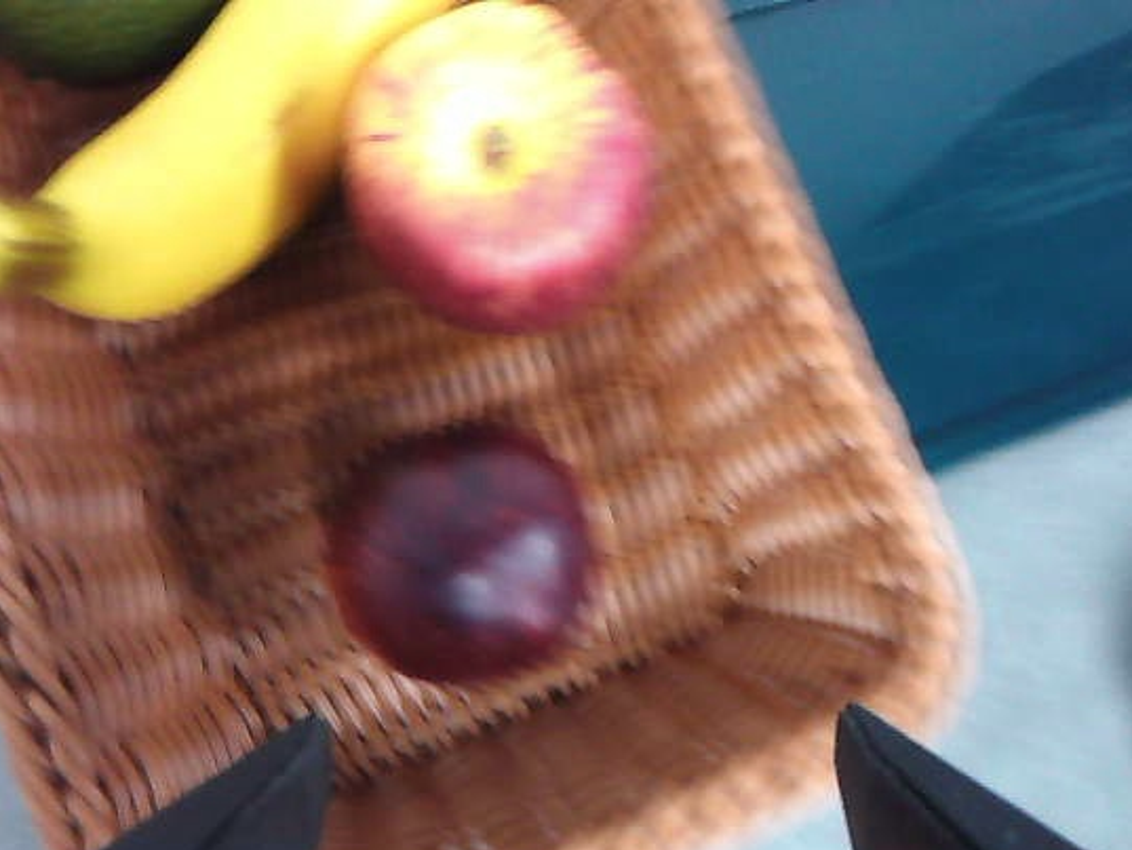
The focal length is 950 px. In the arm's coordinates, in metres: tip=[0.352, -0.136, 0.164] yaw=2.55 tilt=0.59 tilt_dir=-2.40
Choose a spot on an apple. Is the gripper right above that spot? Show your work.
Apple: at (496, 159)
Spot straight below the gripper: (517, 729)
Error right in the picture ≈ -0.011 m
Error up in the picture ≈ 0.118 m
Picture right, in the arm's axes = (cos(yaw), sin(yaw)) = (cos(2.55), sin(2.55)) = (-0.830, 0.558)
Picture up, in the arm's axes = (-sin(yaw), cos(yaw)) = (-0.558, -0.830)
Move = error right × picture right + error up × picture up = -0.011 × (-0.830, 0.558) + 0.118 × (-0.558, -0.830) = (-0.057, -0.104) m
New position = tip + move = (0.352, -0.136) + (-0.057, -0.104) = (0.295, -0.240) m
Length of the move = √((-0.057)² + (-0.104)²) = 0.119 m
Lined up (within 0.02 m)? 0.119 ≥ 0.02, so no
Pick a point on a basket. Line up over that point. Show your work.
Basket: at (783, 549)
Spot straight below the gripper: (517, 729)
Error right in the picture ≈ 0.068 m
Error up in the picture ≈ 0.044 m
Picture right, in the arm's axes = (cos(yaw), sin(yaw)) = (cos(2.55), sin(2.55)) = (-0.830, 0.558)
Picture up, in the arm's axes = (-sin(yaw), cos(yaw)) = (-0.558, -0.830)
Move = error right × picture right + error up × picture up = 0.068 × (-0.830, 0.558) + 0.044 × (-0.558, -0.830) = (-0.081, 0.001) m
New position = tip + move = (0.352, -0.136) + (-0.081, 0.001) = (0.271, -0.135) m
Length of the move = √((-0.081)² + 0.001²) = 0.081 m
Already lined up (within 0.02 m)? 0.081 ≥ 0.02, so no
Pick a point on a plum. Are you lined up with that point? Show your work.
Plum: at (462, 553)
Spot straight below the gripper: (517, 729)
Error right in the picture ≈ -0.016 m
Error up in the picture ≈ 0.034 m
Picture right, in the arm's axes = (cos(yaw), sin(yaw)) = (cos(2.55), sin(2.55)) = (-0.830, 0.558)
Picture up, in the arm's axes = (-sin(yaw), cos(yaw)) = (-0.558, -0.830)
Move = error right × picture right + error up × picture up = -0.016 × (-0.830, 0.558) + 0.034 × (-0.558, -0.830) = (-0.006, -0.037) m
New position = tip + move = (0.352, -0.136) + (-0.006, -0.037) = (0.346, -0.173) m
Length of the move = √((-0.006)² + (-0.037)²) = 0.037 m
Lined up (within 0.02 m)? 0.037 ≥ 0.02, so no
